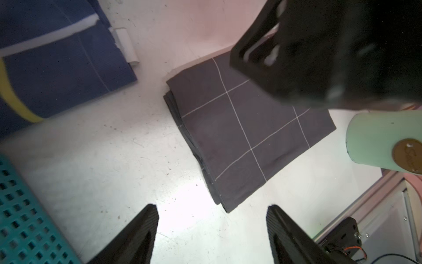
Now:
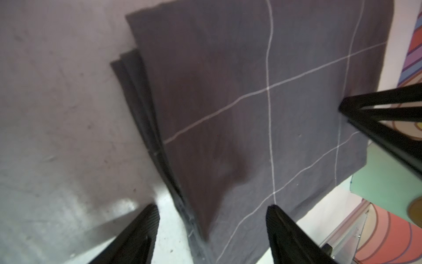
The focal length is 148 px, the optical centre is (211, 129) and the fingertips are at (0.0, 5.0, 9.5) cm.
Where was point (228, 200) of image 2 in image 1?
[218, 149]
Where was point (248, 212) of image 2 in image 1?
[235, 159]
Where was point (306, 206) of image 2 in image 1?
[283, 160]
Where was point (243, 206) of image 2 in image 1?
[230, 154]
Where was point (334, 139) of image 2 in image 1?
[291, 113]
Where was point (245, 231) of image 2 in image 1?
[236, 172]
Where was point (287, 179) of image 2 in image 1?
[259, 141]
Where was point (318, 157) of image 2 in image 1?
[282, 126]
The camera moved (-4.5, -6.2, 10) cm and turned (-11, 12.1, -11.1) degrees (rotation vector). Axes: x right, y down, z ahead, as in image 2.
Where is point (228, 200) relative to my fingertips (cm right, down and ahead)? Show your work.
Match in image 1: (218, 149)
Lens distortion: small
Corrected for the turn = (218, 149) rotated by (11, -12.1, 11.1) degrees = (185, 119)
Disparity in y = 119 - 200 = -81 px
Pixels from centre = 119 - 129 = -10 px
Depth = (focal length * move down - pixels from centre * move ahead) / disparity = (148 * (-6.2) - (-10) * 10) / (-81) = (-917.6 - (-100)) / (-81) = -817.6 / (-81) = 10.1 cm
Right of the camera ~ 1.2 cm
Down from the camera ~ 4.5 cm
Offset = (right, down, depth) - fingertips = (1.2, 4.5, 10.1) - (0.0, 5.0, 9.5) = (1.2, -0.5, 0.6) cm
Would the fingertips close on that exact spot? maybe
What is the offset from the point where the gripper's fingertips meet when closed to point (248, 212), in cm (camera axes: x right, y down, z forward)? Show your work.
Match in image 1: (235, 159)
Lens distortion: small
Corrected for the turn = (235, 159) rotated by (11, -12.1, 11.1) degrees = (200, 131)
Disparity in y = 131 - 212 = -81 px
Pixels from centre = 131 - 129 = 2 px
Depth = (focal length * move down - pixels from centre * move ahead) / disparity = (148 * (-6.2) - 2 * 10) / (-81) = (-917.6 - 20) / (-81) = -937.6 / (-81) = 11.6 cm
Right of the camera ~ 2.9 cm
Down from the camera ~ 6.1 cm
Offset = (right, down, depth) - fingertips = (2.9, 6.1, 11.6) - (0.0, 5.0, 9.5) = (2.9, 1.1, 2.1) cm
Would the fingertips close on that exact spot? no
